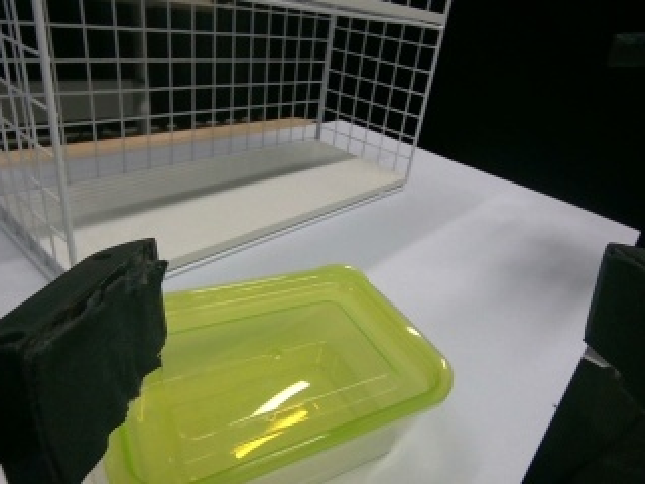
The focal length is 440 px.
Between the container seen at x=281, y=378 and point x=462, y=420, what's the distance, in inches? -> They're about 4.2 in apart.
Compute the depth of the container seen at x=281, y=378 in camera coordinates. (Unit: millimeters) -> That's 254 mm.
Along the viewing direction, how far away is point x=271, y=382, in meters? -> Maybe 0.251 m.
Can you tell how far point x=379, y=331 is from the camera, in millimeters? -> It's about 247 mm away.
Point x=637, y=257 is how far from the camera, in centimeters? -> The camera is 7.7 cm from point x=637, y=257.
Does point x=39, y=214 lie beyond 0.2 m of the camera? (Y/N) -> Y
